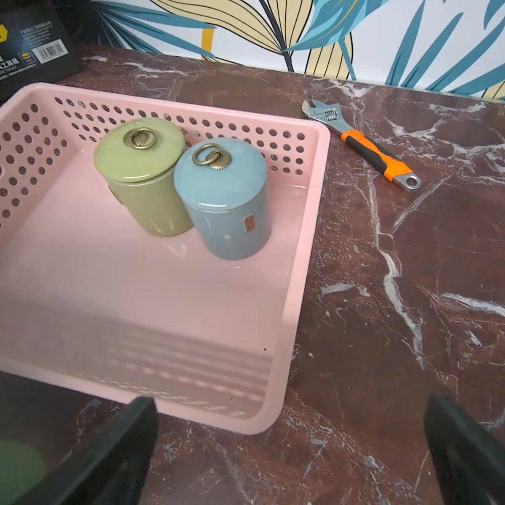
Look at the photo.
1. Were the photo reflected across its horizontal midline, where would the green canister located at column 137, row 153 end up, left or right?
1) left
2) right
1
2. Horizontally speaking, is the blue tea canister located at column 221, row 172 between the green canister located at column 137, row 153 and the left edge of the image?
1) no
2) yes
1
